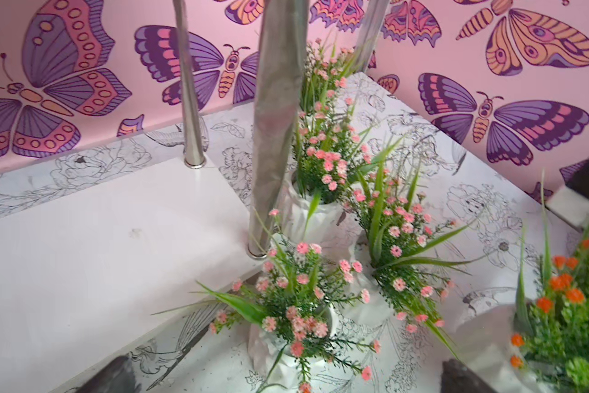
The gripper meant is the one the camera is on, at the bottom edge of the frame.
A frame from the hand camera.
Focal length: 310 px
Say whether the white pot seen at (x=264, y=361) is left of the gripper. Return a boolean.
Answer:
true
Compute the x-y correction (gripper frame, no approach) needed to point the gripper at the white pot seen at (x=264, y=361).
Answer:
left by 2 cm and down by 18 cm
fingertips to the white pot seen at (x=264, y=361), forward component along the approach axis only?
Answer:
~14 cm
